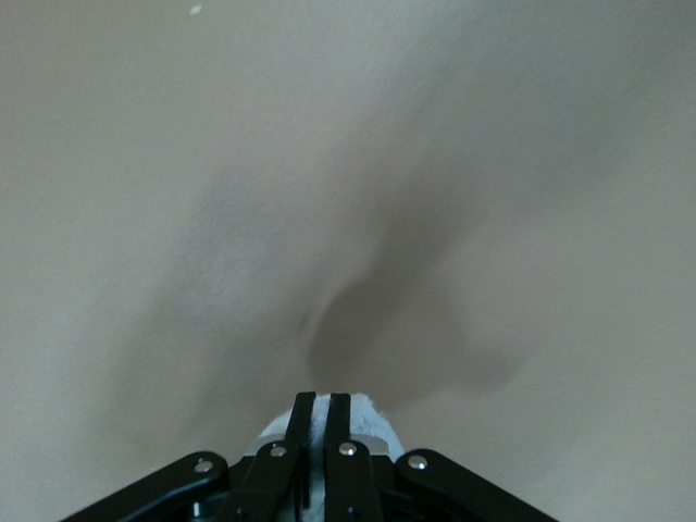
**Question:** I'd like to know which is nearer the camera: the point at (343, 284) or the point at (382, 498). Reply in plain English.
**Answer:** The nearer one is the point at (382, 498).

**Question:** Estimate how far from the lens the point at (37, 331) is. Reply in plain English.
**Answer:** About 9.0 inches.

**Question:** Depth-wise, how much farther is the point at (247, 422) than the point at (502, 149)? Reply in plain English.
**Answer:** Depth difference is 2.3 inches.

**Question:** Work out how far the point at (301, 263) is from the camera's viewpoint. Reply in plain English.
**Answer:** 8.4 inches from the camera.

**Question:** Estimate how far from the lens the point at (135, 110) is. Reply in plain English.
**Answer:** Looks like 7.5 inches.

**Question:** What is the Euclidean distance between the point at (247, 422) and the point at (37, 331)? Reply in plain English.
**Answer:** About 5.0 inches apart.

